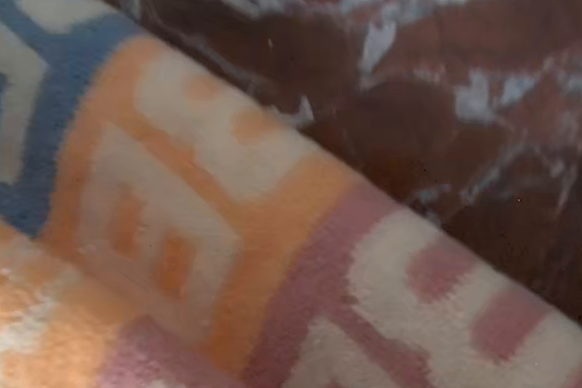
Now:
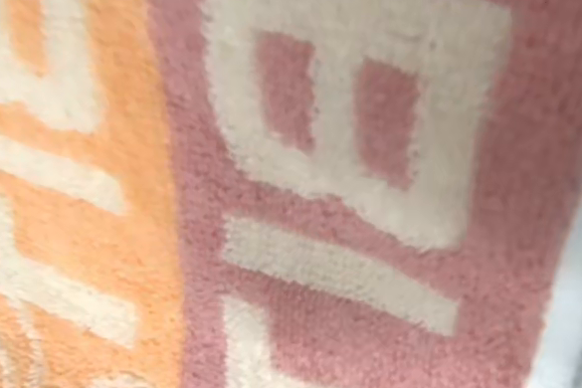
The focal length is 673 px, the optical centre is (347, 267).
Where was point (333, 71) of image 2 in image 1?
moved
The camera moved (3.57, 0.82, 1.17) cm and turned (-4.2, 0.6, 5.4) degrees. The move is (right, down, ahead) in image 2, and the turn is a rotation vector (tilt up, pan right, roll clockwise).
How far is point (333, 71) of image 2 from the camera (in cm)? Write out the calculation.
In image 1: it moved, so can't triangulate
Depth by eye: about 8.8 cm
